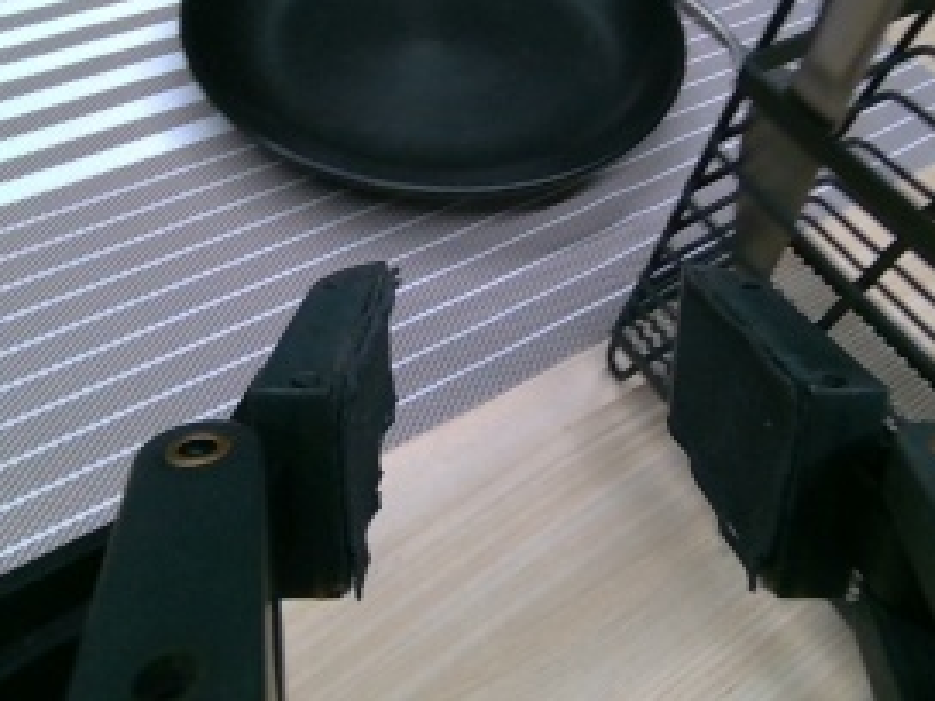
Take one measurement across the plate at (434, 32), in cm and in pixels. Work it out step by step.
Actual size ~ 20.4 cm
Edge pixels: (184, 14), (683, 64)
Size in the image = sqrt((683 - 184)**2 + (64 - 14)**2) = 501 px
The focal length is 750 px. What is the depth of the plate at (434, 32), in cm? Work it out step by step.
Depth = focal length * actual size / size in the image = 750 * 20.4 / 501 = 30.5 cm
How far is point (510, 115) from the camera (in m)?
0.308
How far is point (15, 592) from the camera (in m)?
0.062
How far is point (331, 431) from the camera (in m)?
0.074
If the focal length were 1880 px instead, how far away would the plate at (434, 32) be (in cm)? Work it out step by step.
Depth = focal length * actual size / size in the image = 1880 * 20.4 / 501 = 76.6 cm
